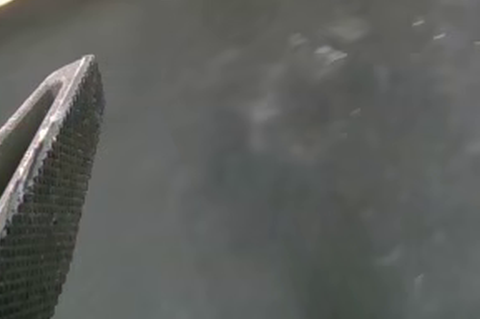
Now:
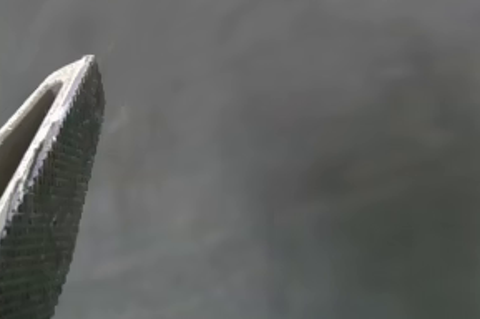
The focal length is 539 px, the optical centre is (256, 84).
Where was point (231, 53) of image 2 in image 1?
[192, 250]
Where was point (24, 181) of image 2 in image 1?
on the gripper
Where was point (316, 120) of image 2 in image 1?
out of view
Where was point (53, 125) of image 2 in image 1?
on the gripper
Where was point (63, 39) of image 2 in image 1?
out of view
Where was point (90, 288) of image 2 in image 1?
out of view
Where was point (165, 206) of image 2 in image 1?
out of view
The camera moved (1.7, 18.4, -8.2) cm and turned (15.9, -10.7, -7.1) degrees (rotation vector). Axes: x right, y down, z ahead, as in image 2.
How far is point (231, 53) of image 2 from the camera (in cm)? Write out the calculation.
In image 1: (192, 250)
Lens distortion: small
With the camera's turn undone = (192, 250) rotated by (-15.9, 10.7, 7.1) degrees = (259, 427)
Disparity in y = 427 - 53 = 374 px
Pixels from centre = 427 - 84 = 343 px
Depth = (focal length × move down - pixels from centre × move ahead) / disparity = (539 × 18.4 - 343 × (-8.2)) / 374 = (9917.6 - (-2812.6)) / 374 = 12730.2 / 374 = 34.0 cm
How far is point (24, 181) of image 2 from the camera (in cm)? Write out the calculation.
In image 1: it moves with the camera, so can't triangulate
Depth by eye ≈ 8.9 cm
